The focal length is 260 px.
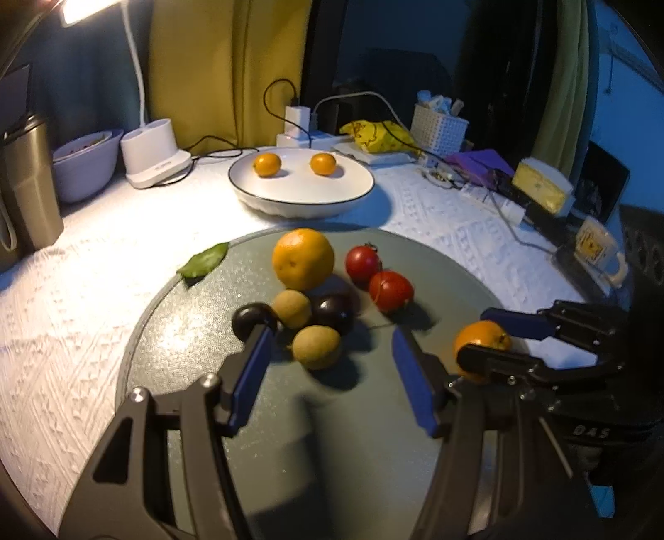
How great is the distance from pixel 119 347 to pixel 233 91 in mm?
411

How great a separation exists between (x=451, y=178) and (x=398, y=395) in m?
0.400

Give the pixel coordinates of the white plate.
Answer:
(301, 195)

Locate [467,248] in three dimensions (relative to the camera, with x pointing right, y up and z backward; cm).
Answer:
(16.2, 2.4, -26.9)

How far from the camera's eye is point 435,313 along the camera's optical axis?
0.616 ft

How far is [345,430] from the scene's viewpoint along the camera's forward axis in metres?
0.118

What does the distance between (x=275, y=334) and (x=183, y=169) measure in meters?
0.322

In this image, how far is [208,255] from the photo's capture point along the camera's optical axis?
0.199m

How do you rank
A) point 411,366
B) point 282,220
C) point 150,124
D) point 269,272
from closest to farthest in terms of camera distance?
point 411,366 → point 269,272 → point 282,220 → point 150,124

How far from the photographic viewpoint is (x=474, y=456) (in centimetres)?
4.2

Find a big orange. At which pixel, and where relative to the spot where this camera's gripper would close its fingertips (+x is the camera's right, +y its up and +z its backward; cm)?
[302, 258], offset (-1.7, 4.1, -3.2)

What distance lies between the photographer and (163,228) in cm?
22.1

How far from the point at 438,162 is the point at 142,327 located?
542 mm

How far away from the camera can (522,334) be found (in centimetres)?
13.9

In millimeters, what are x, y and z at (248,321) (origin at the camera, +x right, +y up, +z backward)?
(-47, -30, -138)

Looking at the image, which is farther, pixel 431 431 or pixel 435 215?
pixel 435 215

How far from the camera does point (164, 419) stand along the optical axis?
59mm

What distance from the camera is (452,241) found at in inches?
10.74

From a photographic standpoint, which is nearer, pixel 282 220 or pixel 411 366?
pixel 411 366

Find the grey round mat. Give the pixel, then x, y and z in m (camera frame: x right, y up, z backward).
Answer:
(290, 456), at (-0.020, -0.096, -0.103)

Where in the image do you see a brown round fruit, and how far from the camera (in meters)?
[316,347], 0.132 meters
